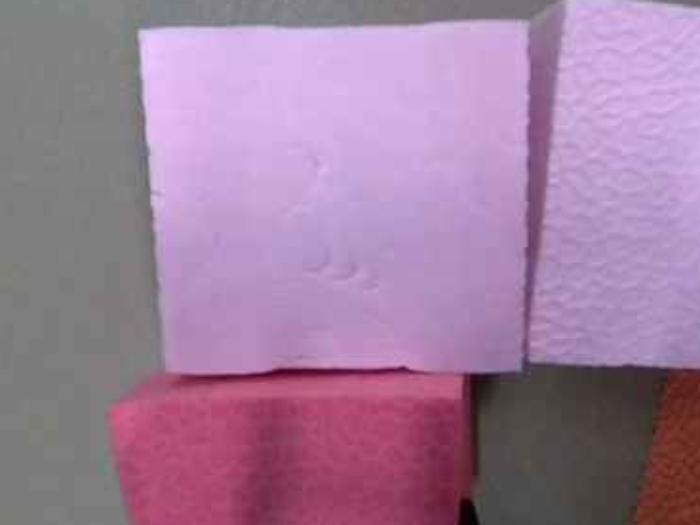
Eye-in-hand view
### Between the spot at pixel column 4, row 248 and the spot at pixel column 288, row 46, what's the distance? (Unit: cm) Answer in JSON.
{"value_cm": 11.2}

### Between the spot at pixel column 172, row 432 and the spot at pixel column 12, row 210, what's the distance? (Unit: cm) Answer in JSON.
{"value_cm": 9.7}

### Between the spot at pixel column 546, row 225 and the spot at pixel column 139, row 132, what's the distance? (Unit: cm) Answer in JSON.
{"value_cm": 10.8}

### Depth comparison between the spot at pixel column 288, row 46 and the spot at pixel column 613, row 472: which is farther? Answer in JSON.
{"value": "spot at pixel column 613, row 472"}

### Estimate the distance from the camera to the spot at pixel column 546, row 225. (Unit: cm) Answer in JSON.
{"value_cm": 12.0}

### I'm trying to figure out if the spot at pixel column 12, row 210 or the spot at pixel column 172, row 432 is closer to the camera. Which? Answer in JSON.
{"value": "spot at pixel column 172, row 432"}

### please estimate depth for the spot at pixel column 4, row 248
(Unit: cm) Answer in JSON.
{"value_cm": 19.1}

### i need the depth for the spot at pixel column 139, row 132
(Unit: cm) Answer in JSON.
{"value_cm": 18.3}

